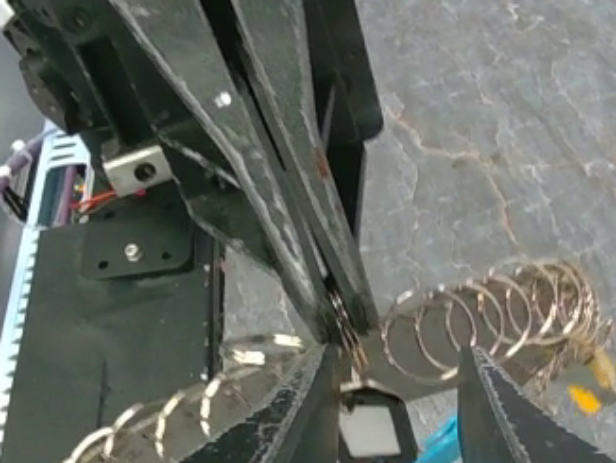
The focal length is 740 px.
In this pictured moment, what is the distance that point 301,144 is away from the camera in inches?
6.08

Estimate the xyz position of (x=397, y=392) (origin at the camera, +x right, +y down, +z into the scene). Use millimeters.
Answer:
(21, 37, 166)

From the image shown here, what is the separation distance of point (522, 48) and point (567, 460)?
50.8cm

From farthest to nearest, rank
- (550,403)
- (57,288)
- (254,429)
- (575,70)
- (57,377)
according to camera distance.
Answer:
(575,70) → (57,288) → (57,377) → (550,403) → (254,429)

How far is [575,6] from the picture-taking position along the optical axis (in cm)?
56.5

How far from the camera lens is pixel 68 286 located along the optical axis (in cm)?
48.4

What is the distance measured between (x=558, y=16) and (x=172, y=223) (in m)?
0.333

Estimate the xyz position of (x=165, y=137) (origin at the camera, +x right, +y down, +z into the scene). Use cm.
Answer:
(-3.6, -2.4, 19.9)

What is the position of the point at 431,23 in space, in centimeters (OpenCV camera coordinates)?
(9.8, -16.4, 58.1)

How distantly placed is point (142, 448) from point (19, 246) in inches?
14.44

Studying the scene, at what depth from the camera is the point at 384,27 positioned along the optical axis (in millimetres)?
589

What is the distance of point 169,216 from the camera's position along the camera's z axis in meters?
0.495

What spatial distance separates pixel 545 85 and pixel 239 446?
480mm

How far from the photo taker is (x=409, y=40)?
57.5cm

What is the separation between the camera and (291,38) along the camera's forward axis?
159 mm

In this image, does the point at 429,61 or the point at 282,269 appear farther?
the point at 429,61

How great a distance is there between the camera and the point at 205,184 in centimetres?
20.7

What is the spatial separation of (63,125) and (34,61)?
0.045 meters

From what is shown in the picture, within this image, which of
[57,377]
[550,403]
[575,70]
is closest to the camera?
[550,403]

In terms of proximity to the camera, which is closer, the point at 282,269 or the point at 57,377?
the point at 282,269

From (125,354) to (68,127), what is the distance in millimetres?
135

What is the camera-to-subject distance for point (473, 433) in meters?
0.120

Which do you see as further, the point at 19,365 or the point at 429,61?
the point at 429,61
